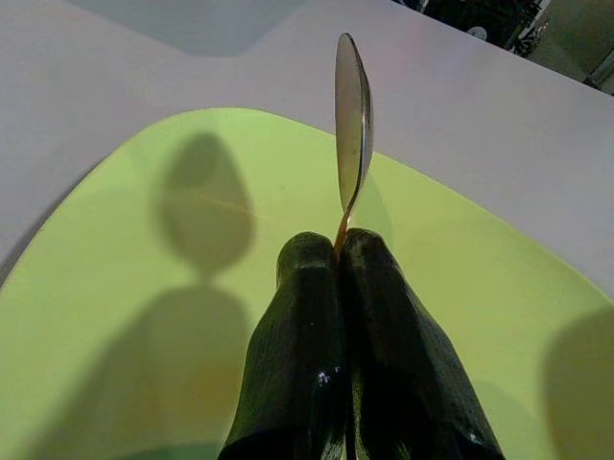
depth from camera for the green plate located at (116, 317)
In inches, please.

~4.4 inches

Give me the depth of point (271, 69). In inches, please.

~10.8 inches

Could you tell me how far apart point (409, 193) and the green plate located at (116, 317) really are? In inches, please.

~5.6 inches

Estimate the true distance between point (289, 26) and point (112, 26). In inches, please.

~6.0 inches

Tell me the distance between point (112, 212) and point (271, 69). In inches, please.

~7.1 inches

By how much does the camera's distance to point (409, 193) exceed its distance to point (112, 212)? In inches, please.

~2.6 inches

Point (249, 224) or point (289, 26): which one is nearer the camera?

Point (249, 224)

